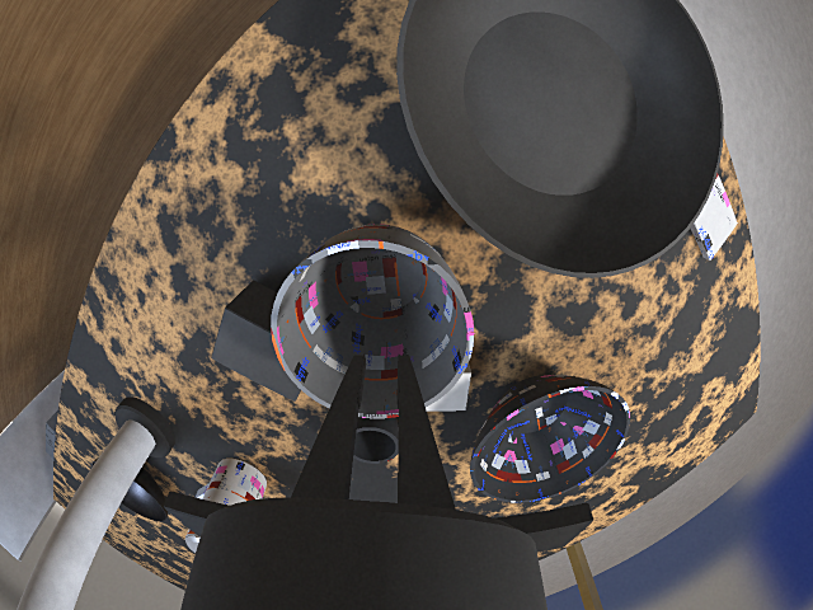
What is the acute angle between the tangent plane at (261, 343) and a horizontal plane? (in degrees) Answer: ~0 degrees
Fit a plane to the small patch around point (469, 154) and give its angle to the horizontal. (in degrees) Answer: ~34 degrees
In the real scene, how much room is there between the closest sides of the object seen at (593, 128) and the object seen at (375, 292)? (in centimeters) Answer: ~2 centimetres
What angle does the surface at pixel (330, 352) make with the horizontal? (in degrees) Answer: ~83 degrees
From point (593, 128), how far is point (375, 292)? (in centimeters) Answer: ~21 centimetres
